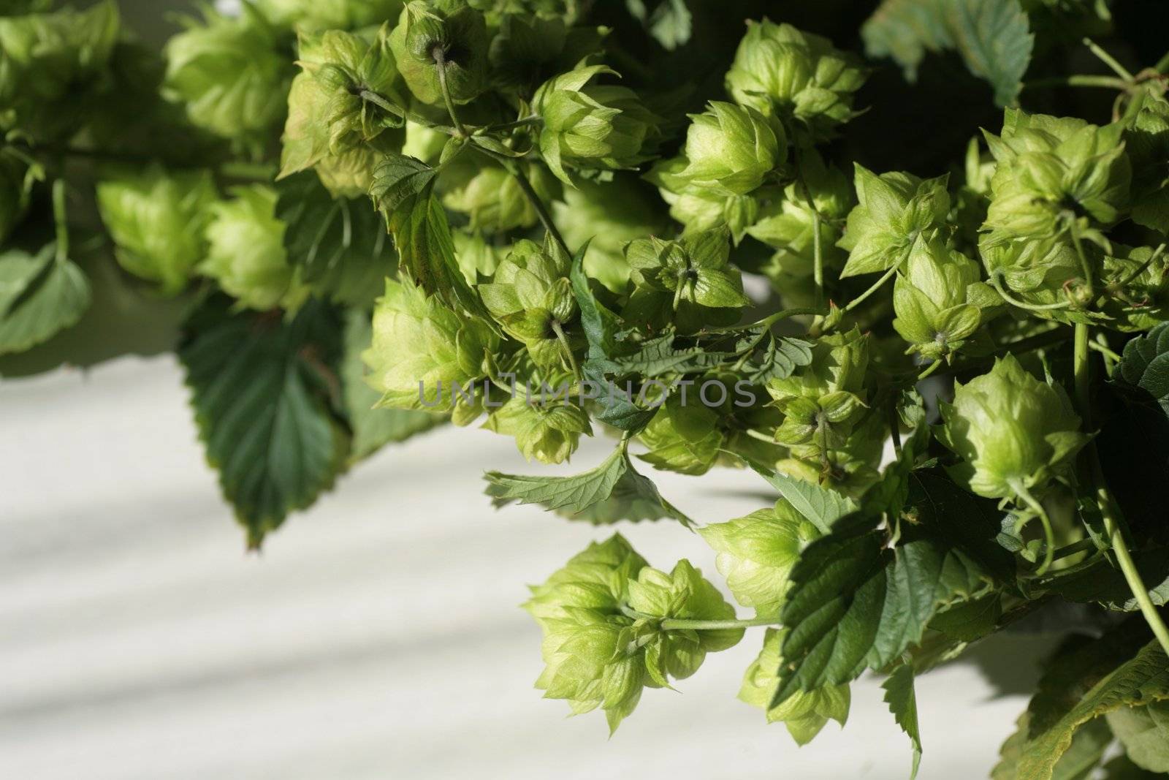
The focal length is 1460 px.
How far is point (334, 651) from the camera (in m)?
0.42
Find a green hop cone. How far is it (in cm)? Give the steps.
Pixel: (340, 99)
Endpoints: (288, 175), (383, 27)
Size in the image = √((383 - 288)² + (175 - 27)²) = 176 px
Real size ≈ 3.5 cm
Depth = focal length · real size / size in the image = 1460 · 3.5 / 176 = 29.0 cm
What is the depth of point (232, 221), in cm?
38.2
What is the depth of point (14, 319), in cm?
40.8
